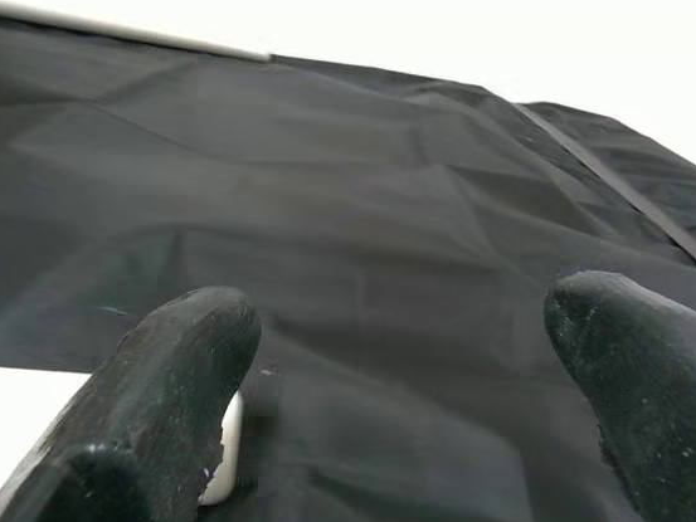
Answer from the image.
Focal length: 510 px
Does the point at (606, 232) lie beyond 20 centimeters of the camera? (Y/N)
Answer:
Y
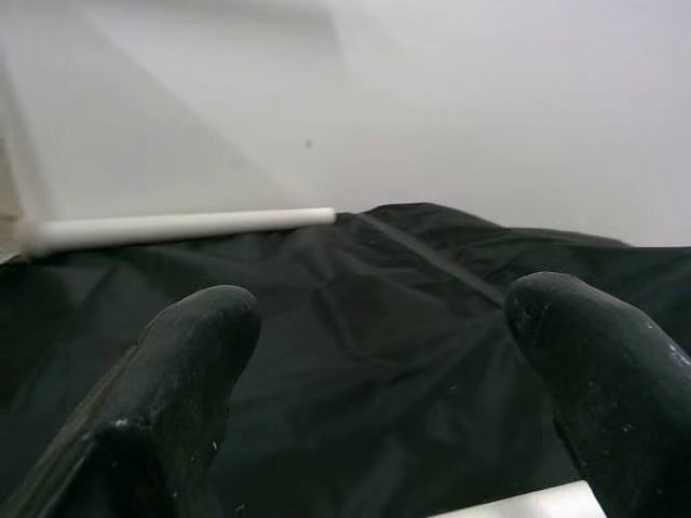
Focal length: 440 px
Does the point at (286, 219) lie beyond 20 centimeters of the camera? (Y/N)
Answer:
Y
